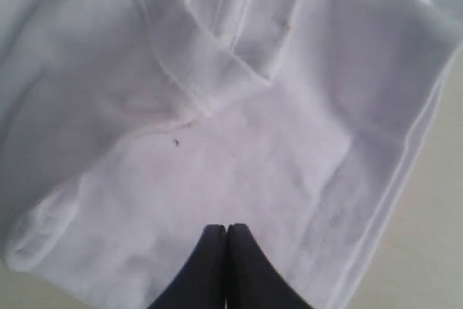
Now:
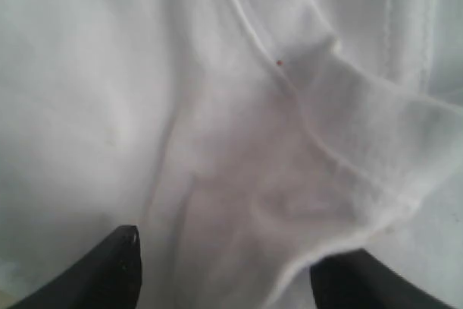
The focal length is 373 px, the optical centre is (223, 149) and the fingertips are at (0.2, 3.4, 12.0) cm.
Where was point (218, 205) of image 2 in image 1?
[61, 94]
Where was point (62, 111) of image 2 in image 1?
out of view
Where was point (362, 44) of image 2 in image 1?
[203, 3]
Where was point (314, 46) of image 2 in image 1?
out of view
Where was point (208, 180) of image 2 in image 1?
[56, 73]
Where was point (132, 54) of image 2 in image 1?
out of view
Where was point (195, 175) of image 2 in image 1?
[44, 67]
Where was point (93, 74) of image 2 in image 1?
out of view
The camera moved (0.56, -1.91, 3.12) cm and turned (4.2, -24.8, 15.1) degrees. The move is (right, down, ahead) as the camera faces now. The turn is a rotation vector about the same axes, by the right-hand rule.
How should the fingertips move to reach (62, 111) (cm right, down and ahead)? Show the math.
Match in image 1: out of view, so can't triangulate
Depth by eye: about 14.8 cm
Right of the camera = (x - centre x) * depth / focal length = (62 - 223) * 14.8 / 373 = -6.4 cm
Down from the camera = (y - centre y) * depth / focal length = (111 - 149) * 14.8 / 373 = -1.5 cm
Offset = (right, down, depth) - fingertips = (-6.4, -1.5, 14.8) - (0.2, 3.4, 12.0) = (-6.6, -4.9, 2.8) cm
Is that point where the fingertips would close? no
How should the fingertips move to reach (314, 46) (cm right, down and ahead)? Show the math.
Match in image 1: out of view, so can't triangulate
Depth by eye: about 13.0 cm
Right of the camera = (x - centre x) * depth / focal length = (314 - 223) * 13.0 / 373 = 3.2 cm
Down from the camera = (y - centre y) * depth / focal length = (46 - 149) * 13.0 / 373 = -3.6 cm
Offset = (right, down, depth) - fingertips = (3.2, -3.6, 13.0) - (0.2, 3.4, 12.0) = (3.0, -7.0, 1.0) cm
Is that point where the fingertips would close? no
